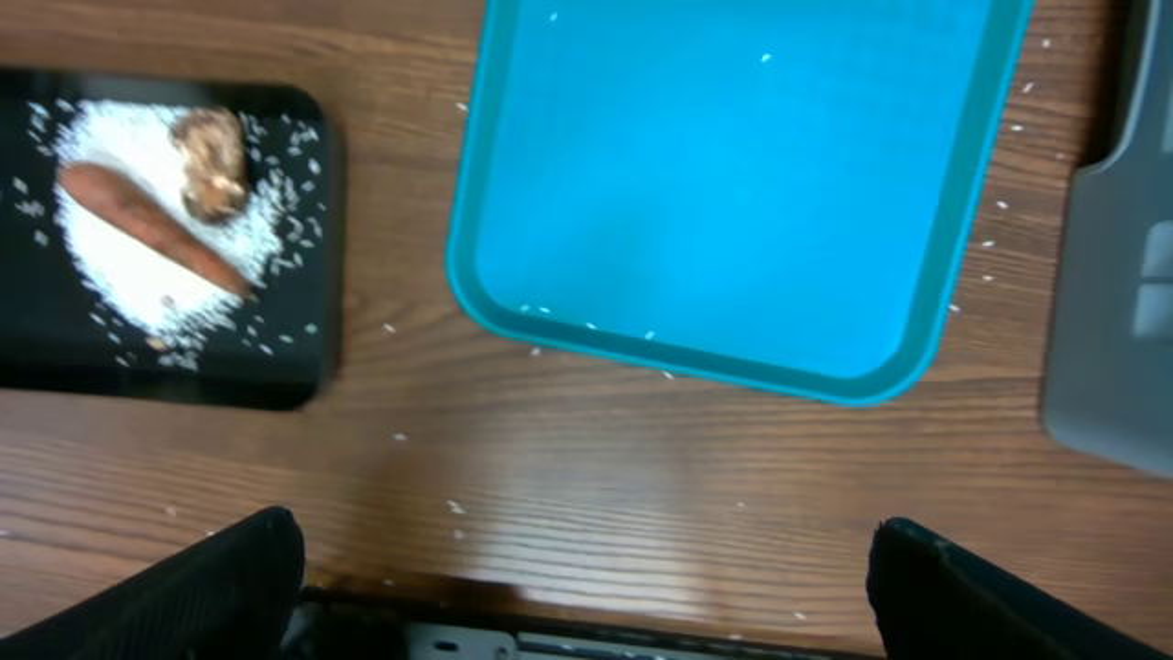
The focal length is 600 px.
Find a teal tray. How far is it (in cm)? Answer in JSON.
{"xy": [723, 167], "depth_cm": 36.4}
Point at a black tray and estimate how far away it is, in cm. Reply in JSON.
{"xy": [59, 349], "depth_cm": 38.6}
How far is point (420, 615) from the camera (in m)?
0.385
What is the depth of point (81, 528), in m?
0.404
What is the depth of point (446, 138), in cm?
36.7
